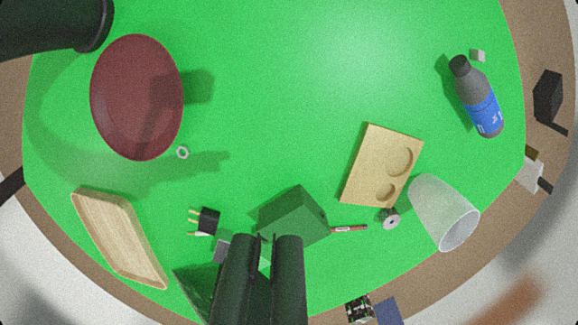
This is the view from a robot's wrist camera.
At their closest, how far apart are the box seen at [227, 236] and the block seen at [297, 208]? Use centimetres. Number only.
6

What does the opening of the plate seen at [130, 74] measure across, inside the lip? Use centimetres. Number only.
16

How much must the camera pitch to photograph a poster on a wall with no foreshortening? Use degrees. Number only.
63

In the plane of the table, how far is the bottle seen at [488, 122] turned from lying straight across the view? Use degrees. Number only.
34

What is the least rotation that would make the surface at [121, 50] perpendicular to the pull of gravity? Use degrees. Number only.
35

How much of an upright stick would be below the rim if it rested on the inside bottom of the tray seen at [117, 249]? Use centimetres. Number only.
2

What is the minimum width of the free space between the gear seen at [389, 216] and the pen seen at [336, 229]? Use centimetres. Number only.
2

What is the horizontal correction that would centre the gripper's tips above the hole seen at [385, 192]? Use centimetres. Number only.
17

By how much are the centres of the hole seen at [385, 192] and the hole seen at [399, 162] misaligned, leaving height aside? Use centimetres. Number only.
5

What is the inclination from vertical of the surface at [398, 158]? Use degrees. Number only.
90

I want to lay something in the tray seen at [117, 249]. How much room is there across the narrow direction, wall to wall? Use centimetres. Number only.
17

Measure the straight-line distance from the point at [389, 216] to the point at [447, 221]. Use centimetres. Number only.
10

